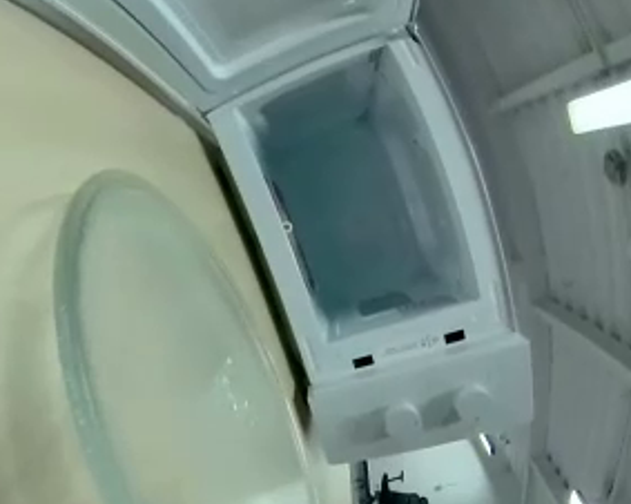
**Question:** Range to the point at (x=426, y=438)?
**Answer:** Its depth is about 34.6 centimeters.

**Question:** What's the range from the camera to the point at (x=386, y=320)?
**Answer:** 40.5 centimeters from the camera.

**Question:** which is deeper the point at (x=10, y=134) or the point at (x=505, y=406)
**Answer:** The point at (x=505, y=406), I'd say.

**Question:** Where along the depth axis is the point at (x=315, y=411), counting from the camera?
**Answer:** Approximately 35.2 centimeters.

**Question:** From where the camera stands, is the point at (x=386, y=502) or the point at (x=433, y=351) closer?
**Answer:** the point at (x=433, y=351)

